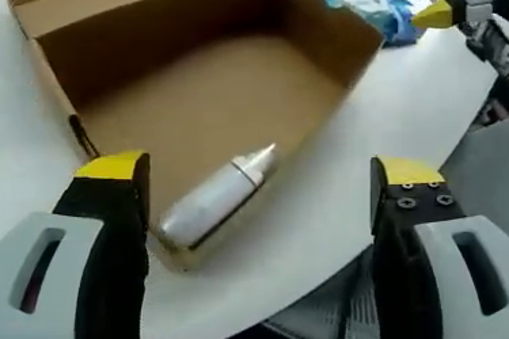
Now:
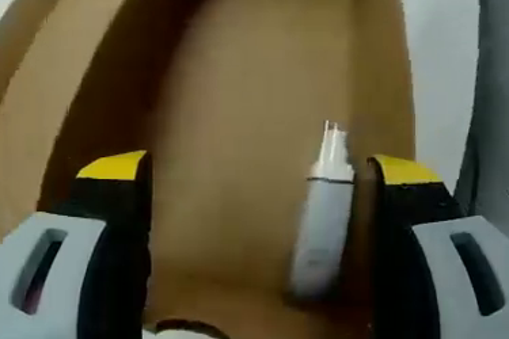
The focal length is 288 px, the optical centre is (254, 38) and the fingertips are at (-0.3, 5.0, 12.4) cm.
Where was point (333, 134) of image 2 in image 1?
[265, 151]
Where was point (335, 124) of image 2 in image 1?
[271, 149]
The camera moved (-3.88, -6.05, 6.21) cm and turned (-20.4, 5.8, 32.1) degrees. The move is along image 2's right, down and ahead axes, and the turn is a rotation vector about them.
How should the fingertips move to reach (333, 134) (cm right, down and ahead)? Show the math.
In image 1: (265, 151)
Lens distortion: small
Without the rotation = (265, 151) rotated by (20.4, -5.8, -32.1) degrees = (265, 34)
Shift in y = 34 - 134 = -100 px
Pixels from centre = 34 - 38 = -4 px
Depth = (focal length × move down - pixels from centre × move ahead) / shift = (288 × (-6.05) - (-4) × 6.21) / (-100) = (-1742.4 - (-24.84)) / (-100) = -1717.56 / (-100) = 17.2 cm
Right of the camera ≈ 5.0 cm
Down from the camera ≈ 6.2 cm
Offset = (right, down, depth) - fingertips = (5.0, 6.2, 17.2) - (-0.3, 5.0, 12.4) = (5.3, 1.2, 4.8) cm
Between the fingers? no
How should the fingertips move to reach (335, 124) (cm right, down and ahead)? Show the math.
In image 1: (271, 149)
Lens distortion: small
Without the rotation = (271, 149) rotated by (20.4, -5.8, -32.1) degrees = (268, 30)
Shift in y = 30 - 124 = -94 px
Pixels from centre = 30 - 38 = -8 px
Depth = (focal length × move down - pixels from centre × move ahead) / shift = (288 × (-6.05) - (-8) × 6.21) / (-94) = (-1742.4 - (-49.68)) / (-94) = -1692.72 / (-94) = 18.0 cm
Right of the camera ≈ 5.4 cm
Down from the camera ≈ 5.7 cm
Offset = (right, down, depth) - fingertips = (5.4, 5.7, 18.0) - (-0.3, 5.0, 12.4) = (5.7, 0.7, 5.6) cm
Between the fingers? no
